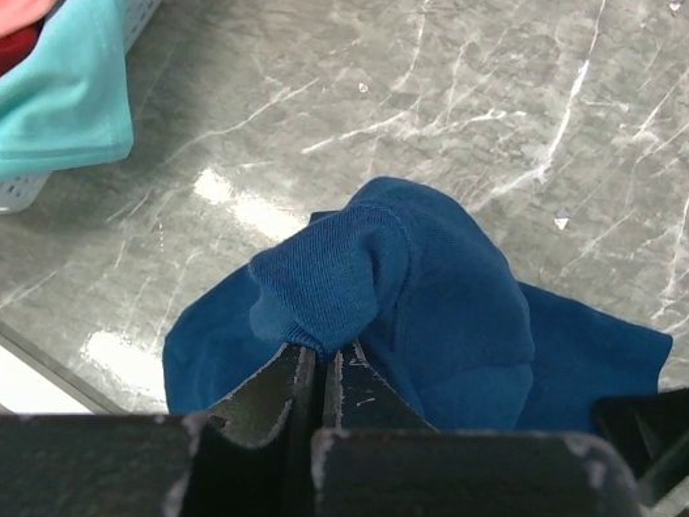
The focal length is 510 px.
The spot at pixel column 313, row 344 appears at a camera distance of 4.7 in.
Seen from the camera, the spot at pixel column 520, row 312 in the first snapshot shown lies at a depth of 8.2 in.
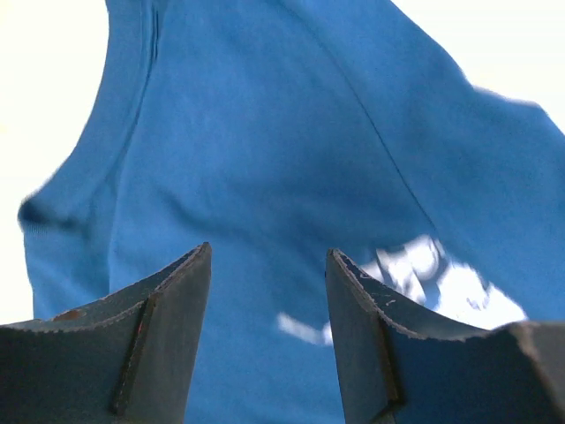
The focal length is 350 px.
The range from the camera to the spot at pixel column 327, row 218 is 9.0 in.
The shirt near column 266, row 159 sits 8.5 in from the camera.
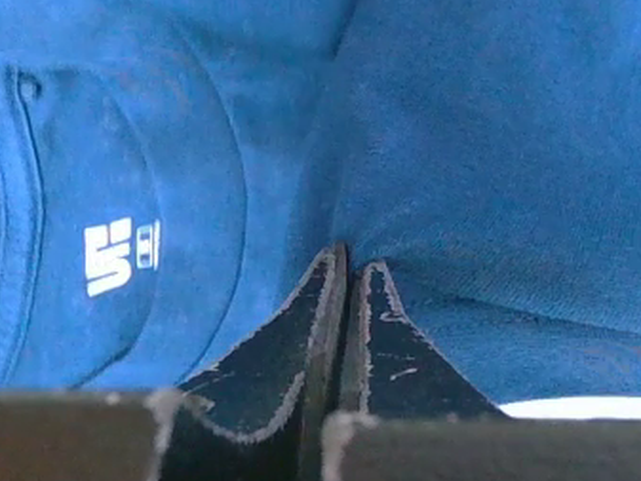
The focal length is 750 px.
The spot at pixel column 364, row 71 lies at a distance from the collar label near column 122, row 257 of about 3.2 in.
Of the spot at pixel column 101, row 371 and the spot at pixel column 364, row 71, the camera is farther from the spot at pixel column 101, row 371.
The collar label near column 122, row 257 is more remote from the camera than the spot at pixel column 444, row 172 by 1.2 in.
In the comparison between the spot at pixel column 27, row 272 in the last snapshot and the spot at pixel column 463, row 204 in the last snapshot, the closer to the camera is the spot at pixel column 463, row 204 in the last snapshot.
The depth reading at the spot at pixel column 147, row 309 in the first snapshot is 14.2 in.
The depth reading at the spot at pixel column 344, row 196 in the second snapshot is 8.9 in.
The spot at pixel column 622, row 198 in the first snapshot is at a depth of 14.8 in.
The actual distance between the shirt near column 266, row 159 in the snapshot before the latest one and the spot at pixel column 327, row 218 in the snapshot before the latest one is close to 2.2 in.
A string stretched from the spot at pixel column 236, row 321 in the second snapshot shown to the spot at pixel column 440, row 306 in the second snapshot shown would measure 6.0 in.
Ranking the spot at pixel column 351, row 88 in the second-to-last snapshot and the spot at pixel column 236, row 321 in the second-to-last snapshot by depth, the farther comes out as the spot at pixel column 236, row 321 in the second-to-last snapshot.
